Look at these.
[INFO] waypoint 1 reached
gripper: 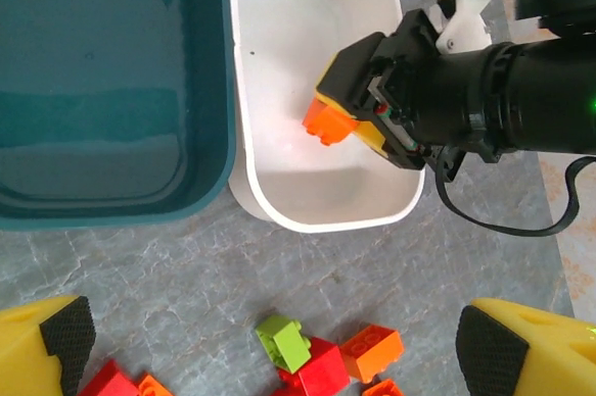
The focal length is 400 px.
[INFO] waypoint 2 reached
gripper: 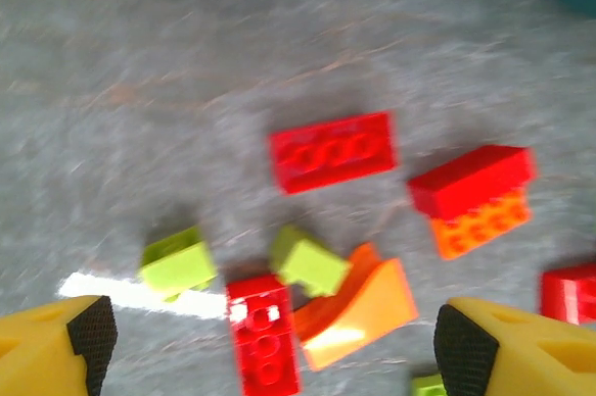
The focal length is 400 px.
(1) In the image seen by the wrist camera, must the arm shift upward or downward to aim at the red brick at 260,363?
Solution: Down
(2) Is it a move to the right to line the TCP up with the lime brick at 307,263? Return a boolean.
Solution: True
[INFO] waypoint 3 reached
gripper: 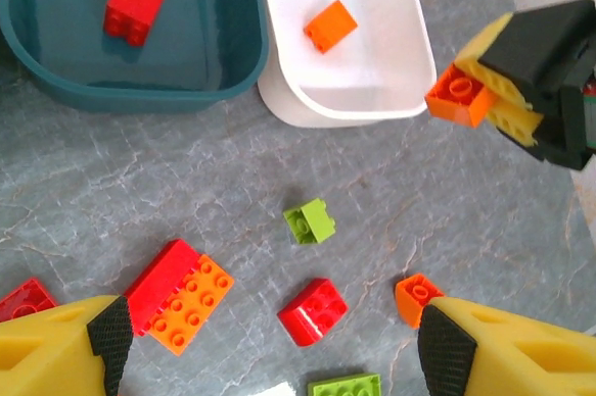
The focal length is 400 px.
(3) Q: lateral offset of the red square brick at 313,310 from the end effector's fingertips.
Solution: 1.2 inches to the right
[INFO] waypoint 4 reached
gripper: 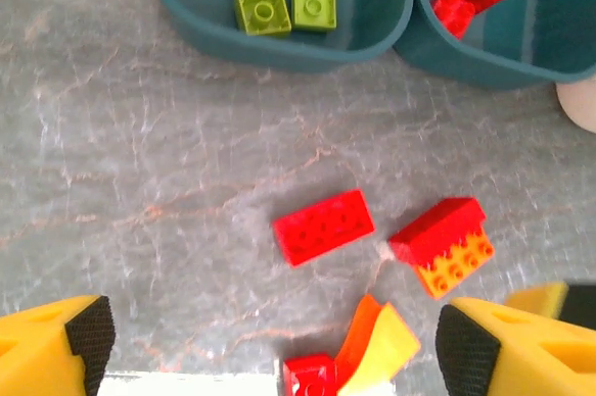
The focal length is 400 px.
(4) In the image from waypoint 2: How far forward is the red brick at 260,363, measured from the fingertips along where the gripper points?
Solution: 3.1 inches
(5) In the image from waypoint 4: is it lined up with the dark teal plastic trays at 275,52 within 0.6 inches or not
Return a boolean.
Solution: False
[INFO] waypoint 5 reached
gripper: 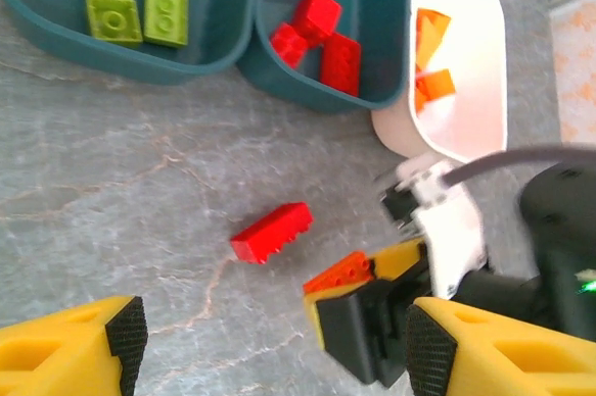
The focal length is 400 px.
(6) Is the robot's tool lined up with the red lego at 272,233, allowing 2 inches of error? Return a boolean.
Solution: False
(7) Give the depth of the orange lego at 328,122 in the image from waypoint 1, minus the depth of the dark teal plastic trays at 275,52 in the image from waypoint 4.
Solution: 3.6 inches
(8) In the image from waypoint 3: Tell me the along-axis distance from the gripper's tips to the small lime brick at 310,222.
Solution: 7.6 inches
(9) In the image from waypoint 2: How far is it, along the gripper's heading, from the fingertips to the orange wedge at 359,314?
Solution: 3.4 inches
